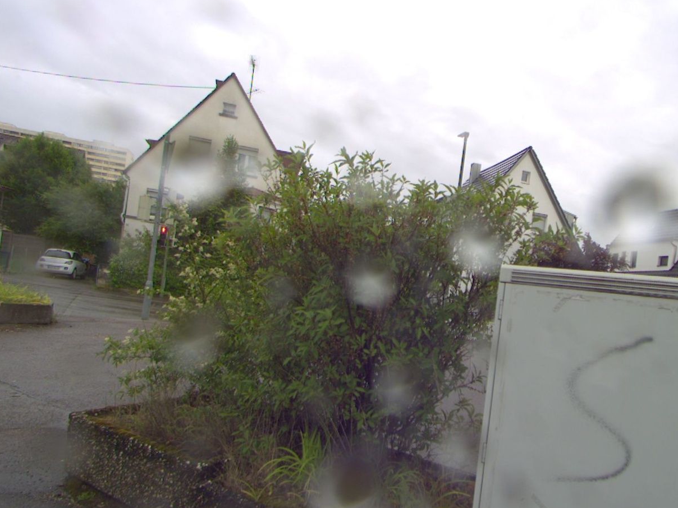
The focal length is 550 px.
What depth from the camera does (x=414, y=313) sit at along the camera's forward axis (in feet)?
10.0

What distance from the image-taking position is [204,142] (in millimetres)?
29482

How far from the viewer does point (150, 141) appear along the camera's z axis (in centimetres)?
3274

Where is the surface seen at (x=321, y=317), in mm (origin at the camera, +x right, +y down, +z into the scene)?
(-79, 295, 2688)

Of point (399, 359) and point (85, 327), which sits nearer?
point (399, 359)

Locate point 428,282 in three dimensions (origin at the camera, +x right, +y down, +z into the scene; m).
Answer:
(0.53, 0.16, 3.25)

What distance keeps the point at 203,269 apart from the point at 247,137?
929 inches

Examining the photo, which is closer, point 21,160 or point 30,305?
point 30,305

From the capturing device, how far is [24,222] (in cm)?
4210

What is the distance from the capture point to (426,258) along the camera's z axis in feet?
10.4

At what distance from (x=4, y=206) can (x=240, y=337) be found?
4243cm

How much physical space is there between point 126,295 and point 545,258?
965 inches

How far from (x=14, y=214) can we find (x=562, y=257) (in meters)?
44.6

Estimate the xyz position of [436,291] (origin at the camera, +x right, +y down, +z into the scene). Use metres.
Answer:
(0.54, 0.20, 3.01)

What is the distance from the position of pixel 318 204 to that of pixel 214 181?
24.5m

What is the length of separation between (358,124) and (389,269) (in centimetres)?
70

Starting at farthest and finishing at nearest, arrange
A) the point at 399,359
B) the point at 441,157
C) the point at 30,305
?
1. the point at 30,305
2. the point at 399,359
3. the point at 441,157

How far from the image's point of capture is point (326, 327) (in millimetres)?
2547

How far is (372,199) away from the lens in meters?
2.79

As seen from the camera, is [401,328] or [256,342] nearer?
[401,328]

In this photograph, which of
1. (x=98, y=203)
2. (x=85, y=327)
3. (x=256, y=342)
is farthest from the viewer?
(x=98, y=203)

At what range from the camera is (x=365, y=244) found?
273cm

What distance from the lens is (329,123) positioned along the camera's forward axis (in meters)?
2.82
